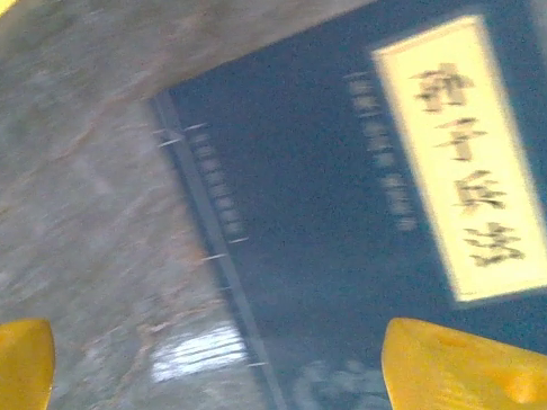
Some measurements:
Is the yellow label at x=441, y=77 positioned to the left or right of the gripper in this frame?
right

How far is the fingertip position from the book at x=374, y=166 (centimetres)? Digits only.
8.8

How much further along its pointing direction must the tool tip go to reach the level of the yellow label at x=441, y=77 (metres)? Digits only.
0.072

